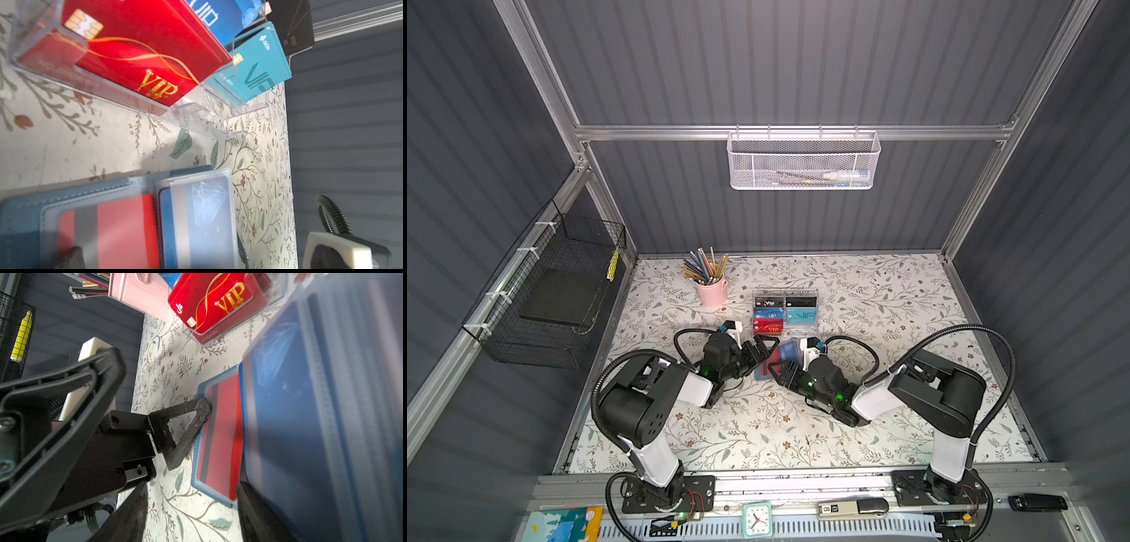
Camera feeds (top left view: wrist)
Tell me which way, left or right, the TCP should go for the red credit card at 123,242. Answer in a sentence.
For alignment with the red credit card at 123,242, the direction of travel is left.

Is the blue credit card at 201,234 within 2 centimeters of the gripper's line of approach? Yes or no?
no

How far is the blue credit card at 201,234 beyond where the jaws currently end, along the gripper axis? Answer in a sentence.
Depth-wise, along the approach, the blue credit card at 201,234 lies in front of the fingers by 4.3 centimeters.

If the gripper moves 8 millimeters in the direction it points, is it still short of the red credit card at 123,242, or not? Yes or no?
yes

